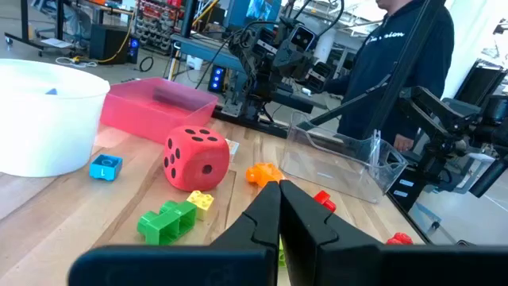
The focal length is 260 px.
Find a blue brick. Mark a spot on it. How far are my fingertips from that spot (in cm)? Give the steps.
Where the fingertips would meet: pixel (279, 190), depth ~ 11.0 cm
Blue brick: pixel (106, 164), depth ~ 35.8 cm
Forward = object depth - fingertip depth = 35.8 - 11.0 = 24.8 cm
Right of the fingertips ~ -21.9 cm
Down from the fingertips ~ 0.7 cm
Straight-line distance = sqrt(forward**2 + right**2 + down**2) = sqrt(24.8**2 + (-21.9)**2 + 0.7**2) = 33.1 cm
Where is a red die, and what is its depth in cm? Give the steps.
Location: (196, 149)
Edge pixels: (164, 158), (228, 158)
Apparent span = 228 - 164 = 64 px
Real span ~ 9.9 cm
Distance = focal length * real span / apparent span = 260 * 9.9 / 64 = 40.2 cm
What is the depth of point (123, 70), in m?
4.014
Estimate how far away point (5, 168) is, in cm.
31.3
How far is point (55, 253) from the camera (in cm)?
24.4
